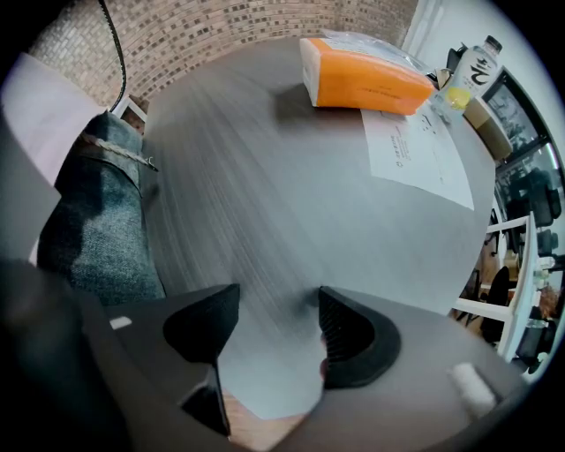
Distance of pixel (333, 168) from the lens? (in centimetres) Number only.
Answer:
11.2
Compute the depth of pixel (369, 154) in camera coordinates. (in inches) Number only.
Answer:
4.4
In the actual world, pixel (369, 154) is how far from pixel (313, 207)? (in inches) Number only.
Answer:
3.4
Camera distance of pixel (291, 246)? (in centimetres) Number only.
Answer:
10.2
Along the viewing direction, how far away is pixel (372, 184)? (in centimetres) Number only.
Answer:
10.8
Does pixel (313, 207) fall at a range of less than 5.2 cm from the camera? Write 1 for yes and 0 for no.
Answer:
0
